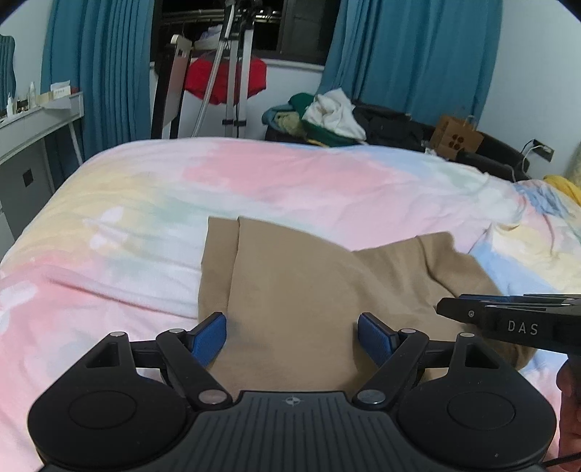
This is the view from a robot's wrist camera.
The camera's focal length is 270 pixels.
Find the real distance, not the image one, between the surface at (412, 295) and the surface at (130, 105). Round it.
Estimated: 1.71 meters.
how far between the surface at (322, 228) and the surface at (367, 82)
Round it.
About 1.54 meters.
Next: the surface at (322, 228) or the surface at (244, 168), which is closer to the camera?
Pretty sure it's the surface at (322, 228).
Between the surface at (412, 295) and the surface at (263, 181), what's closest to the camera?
It looks like the surface at (412, 295) is nearer.
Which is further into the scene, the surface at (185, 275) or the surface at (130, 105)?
The farther one is the surface at (130, 105).
